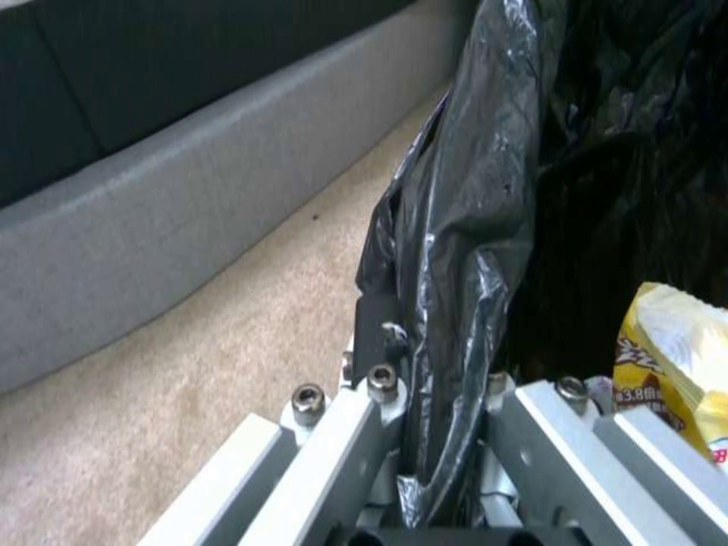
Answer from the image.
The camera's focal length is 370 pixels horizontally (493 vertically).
The surface at (224, 73) — depth? Roughly is fine.
Answer:
It's 46cm away.
Range to the surface at (111, 265)? Roughly is fine.
Answer:
It's roughly 45cm from the lens.
Need depth of the surface at (1, 275) from the camera. Roughly is fine.
Answer:
Roughly 39cm from the viewpoint.
What's the distance to the surface at (67, 408) from the camera position? Roughly is fine.
Answer:
42cm or so.
What's the range from the camera to the surface at (98, 333)? Roughly is fine.
Answer:
49cm or so.
Not the pixel distance, the real one: how far is the surface at (111, 265) from the surface at (208, 324)? Roughly is fine.
Answer:
It comes to 13cm.
